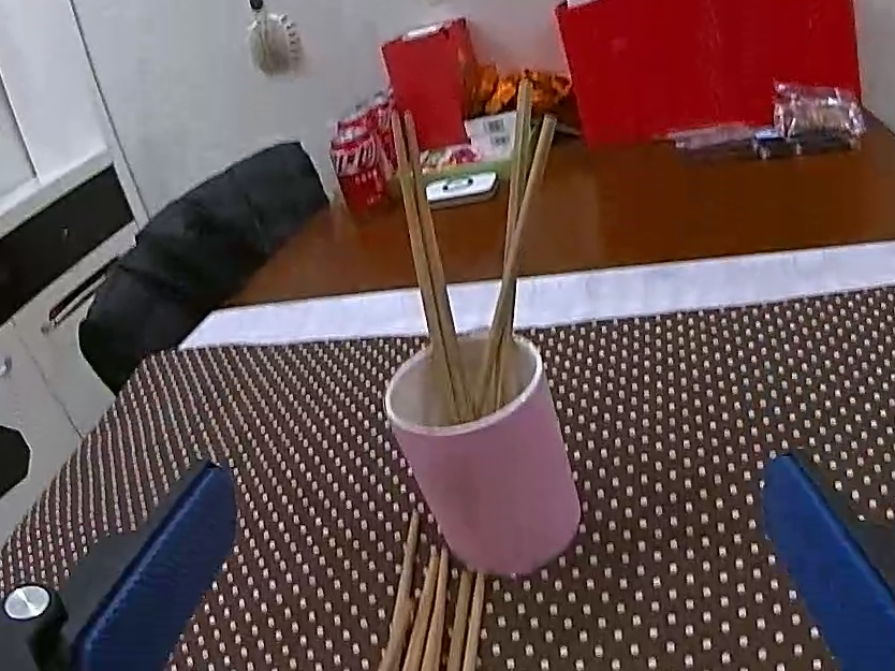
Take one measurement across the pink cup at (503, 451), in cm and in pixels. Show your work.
Actual span ≈ 7.4 cm
Edge pixels: (416, 478), (562, 434)
Apparent span = √((562 − 416)² + (478 − 434)²) = 152 px
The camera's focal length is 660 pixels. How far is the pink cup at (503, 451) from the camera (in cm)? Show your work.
Depth = focal length × actual span ÷ apparent span = 660 × 7.4 ÷ 152 = 32.1 cm
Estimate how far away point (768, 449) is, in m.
0.358
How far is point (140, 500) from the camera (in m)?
0.440
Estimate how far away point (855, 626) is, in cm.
7.2
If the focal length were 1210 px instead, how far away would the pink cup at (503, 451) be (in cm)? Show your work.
Depth = focal length × actual span ÷ apparent span = 1210 × 7.4 ÷ 152 = 58.9 cm
